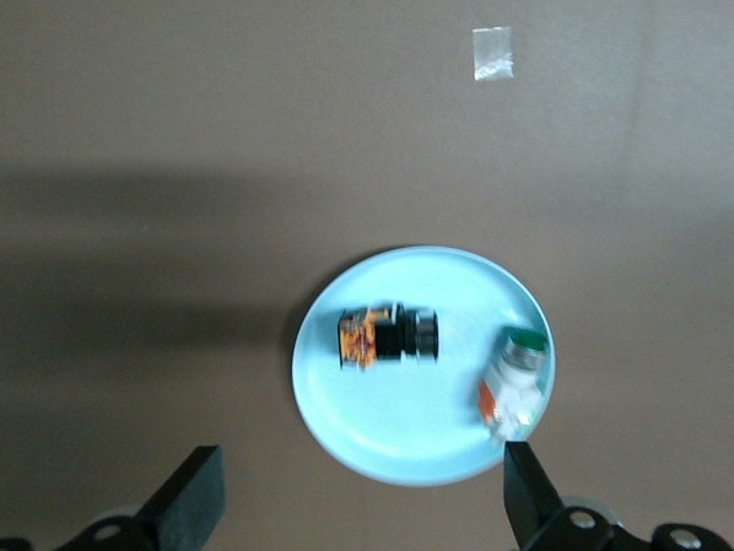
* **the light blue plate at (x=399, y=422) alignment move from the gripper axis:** right 1 centimetre, down 7 centimetres
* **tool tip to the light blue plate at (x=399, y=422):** 20 centimetres
